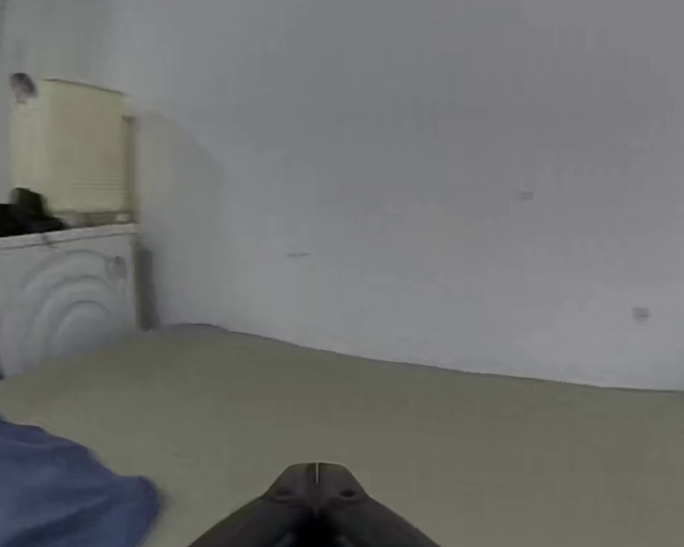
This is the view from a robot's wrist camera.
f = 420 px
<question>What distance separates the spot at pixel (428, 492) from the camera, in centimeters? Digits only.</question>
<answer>53.5</answer>
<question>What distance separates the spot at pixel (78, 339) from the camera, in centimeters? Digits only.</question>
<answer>111.8</answer>
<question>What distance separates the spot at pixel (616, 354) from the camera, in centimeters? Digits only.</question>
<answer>95.0</answer>
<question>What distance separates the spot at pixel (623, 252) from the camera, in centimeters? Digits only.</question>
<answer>92.2</answer>
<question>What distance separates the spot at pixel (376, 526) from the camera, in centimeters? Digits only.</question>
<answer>7.6</answer>
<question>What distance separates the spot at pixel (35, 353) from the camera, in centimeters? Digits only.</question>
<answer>96.4</answer>
